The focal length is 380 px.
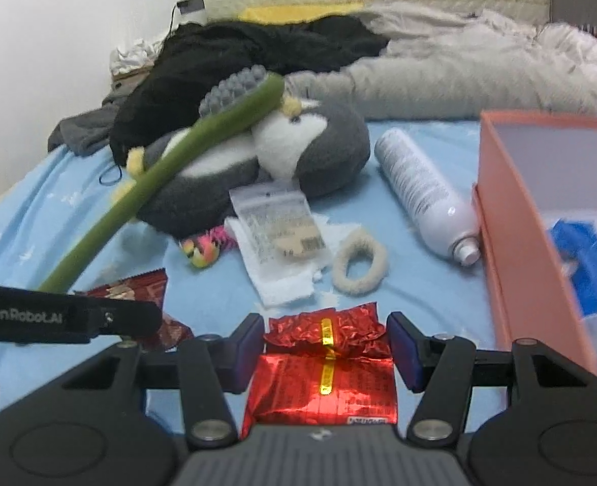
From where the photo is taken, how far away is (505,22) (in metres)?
0.978

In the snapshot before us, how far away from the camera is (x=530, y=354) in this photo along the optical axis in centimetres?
7.5

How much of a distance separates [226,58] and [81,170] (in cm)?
39.8

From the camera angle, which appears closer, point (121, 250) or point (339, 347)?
point (339, 347)

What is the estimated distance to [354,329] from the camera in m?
0.135

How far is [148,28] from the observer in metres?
1.840

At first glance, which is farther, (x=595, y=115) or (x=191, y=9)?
(x=191, y=9)

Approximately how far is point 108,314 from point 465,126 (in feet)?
1.905

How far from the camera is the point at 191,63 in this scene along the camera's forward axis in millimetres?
599

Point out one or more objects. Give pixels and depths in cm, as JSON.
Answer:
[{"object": "shiny red foil packet", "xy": [325, 374], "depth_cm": 12.4}, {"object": "orange box", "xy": [514, 241], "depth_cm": 22.3}]

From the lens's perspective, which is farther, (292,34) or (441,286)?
(292,34)

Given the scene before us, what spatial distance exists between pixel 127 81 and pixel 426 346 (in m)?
2.043

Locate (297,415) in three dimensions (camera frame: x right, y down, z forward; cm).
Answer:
(-0.1, 5.5, 11.2)

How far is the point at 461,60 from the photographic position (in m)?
0.557

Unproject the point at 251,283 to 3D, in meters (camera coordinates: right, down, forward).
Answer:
(-0.045, 0.039, 0.361)

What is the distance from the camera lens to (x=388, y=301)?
313mm

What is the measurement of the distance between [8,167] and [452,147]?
4.996ft

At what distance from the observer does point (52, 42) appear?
4.026ft
